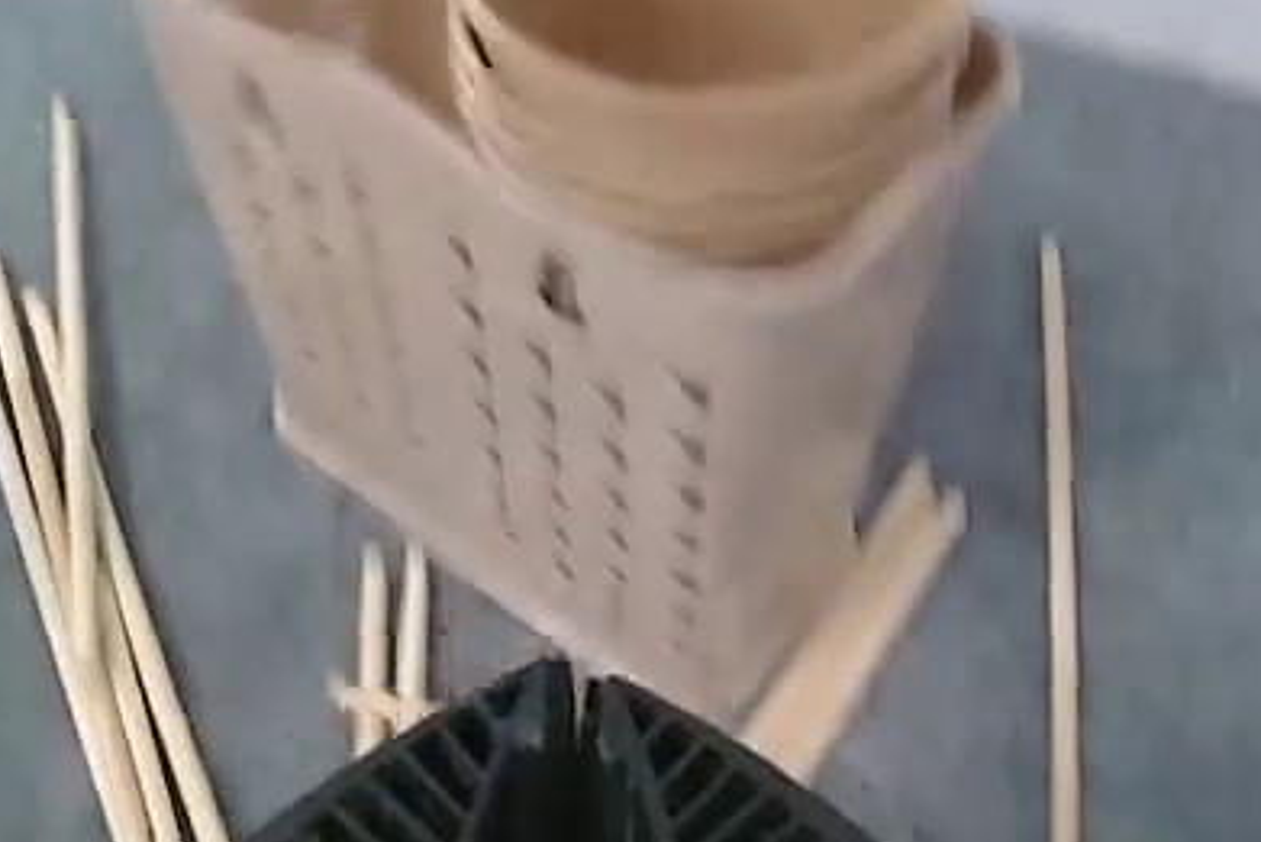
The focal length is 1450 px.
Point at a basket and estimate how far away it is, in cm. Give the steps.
Position in the image: (624, 430)
Opposite edges: (146, 32), (890, 396)
Apparent span = √((890 − 146)² + (396 − 32)²) = 828 px
Physical span ≈ 15.0 cm
Distance from the camera = focal length × physical span ÷ apparent span = 1450 × 15.0 ÷ 828 = 26.3 cm
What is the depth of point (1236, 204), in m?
0.41
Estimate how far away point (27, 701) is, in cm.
32.3
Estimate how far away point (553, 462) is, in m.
0.28
